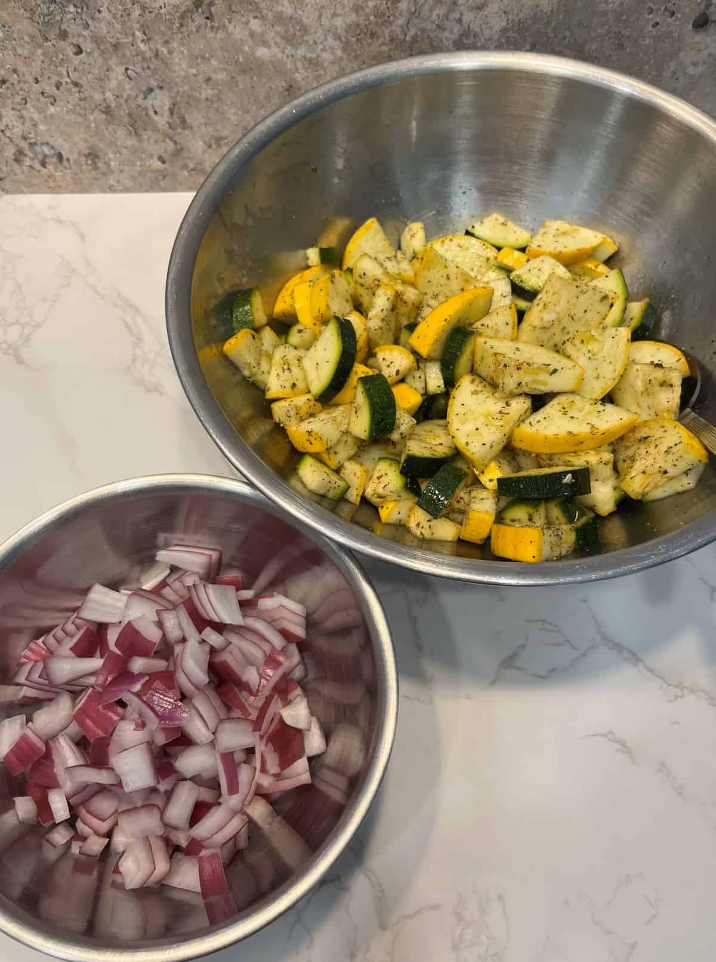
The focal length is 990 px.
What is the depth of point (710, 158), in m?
0.46
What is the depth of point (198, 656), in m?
0.41
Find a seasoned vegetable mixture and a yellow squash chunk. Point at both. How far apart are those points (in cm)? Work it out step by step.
Seasoned vegetable mixture: at (474, 383), depth ≈ 45.2 cm
Yellow squash chunk: at (571, 425), depth ≈ 43.1 cm
Difference in the image plane ≈ 4.5 cm
Depth difference = 45.2 - 43.1 = 2.1 cm
Total distance = √(difference in the image plane² + depth difference²) = √(4.5² + 2.1²) = 5.0 cm
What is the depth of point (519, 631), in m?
0.46
